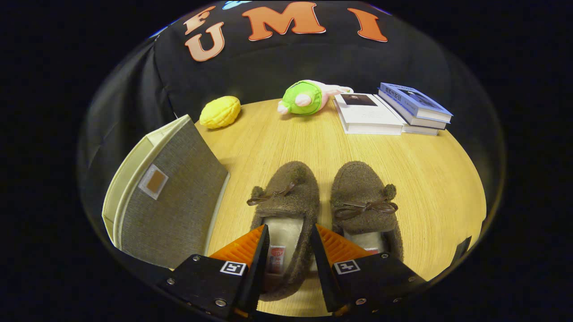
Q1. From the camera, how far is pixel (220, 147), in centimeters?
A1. 40.2

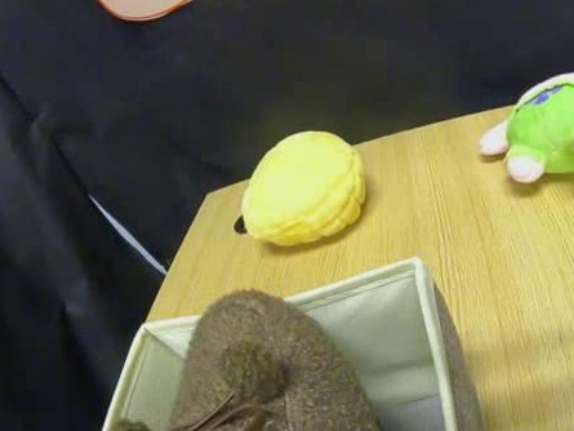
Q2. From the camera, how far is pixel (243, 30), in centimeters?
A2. 64.0

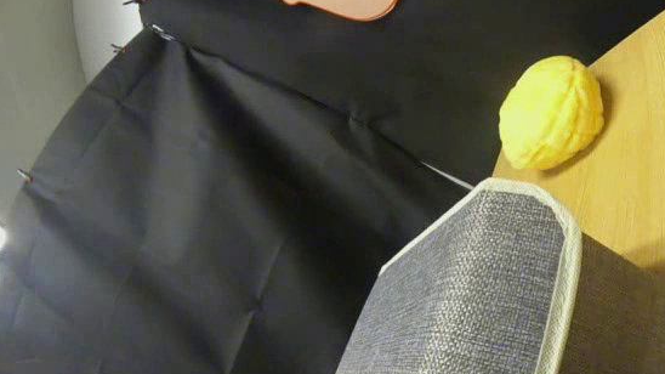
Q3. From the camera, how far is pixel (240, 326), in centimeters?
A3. 88.9

